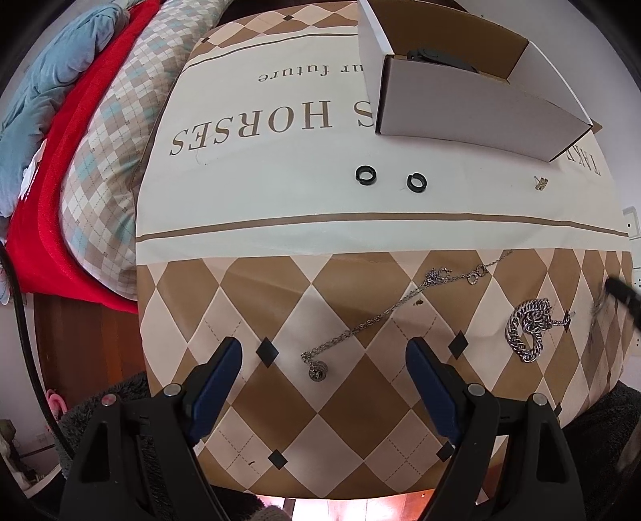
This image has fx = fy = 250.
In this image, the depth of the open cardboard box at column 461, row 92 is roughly 98 mm.
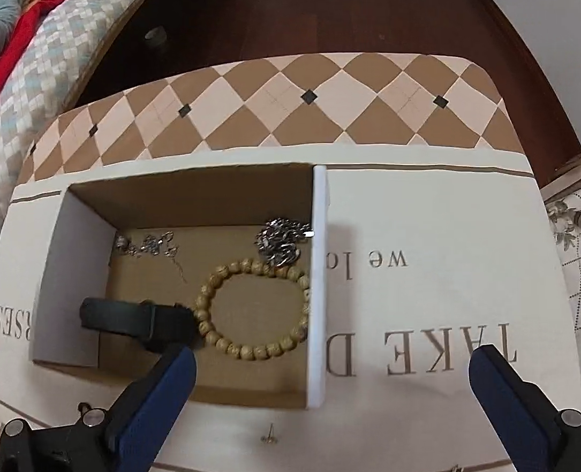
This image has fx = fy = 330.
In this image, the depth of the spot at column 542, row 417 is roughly 54 mm.
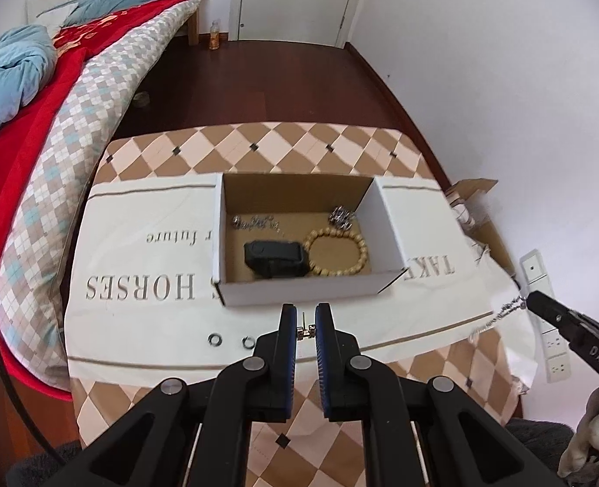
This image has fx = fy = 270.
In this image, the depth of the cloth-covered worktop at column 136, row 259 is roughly 271 mm.
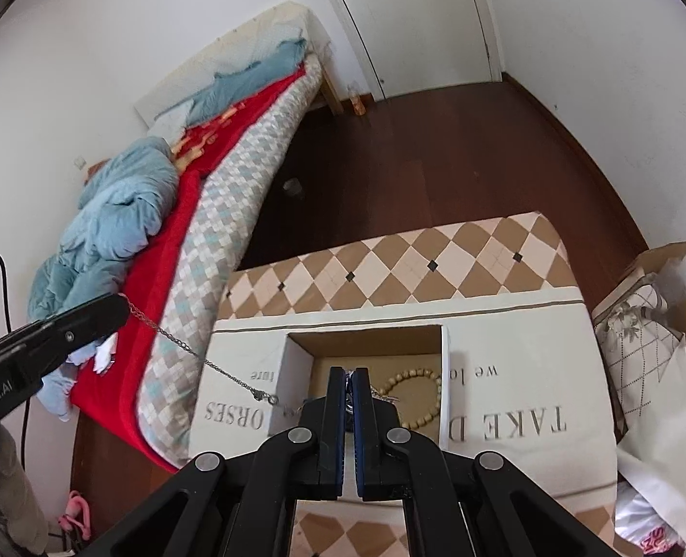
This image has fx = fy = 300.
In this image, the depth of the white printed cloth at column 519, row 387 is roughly 265 mm.
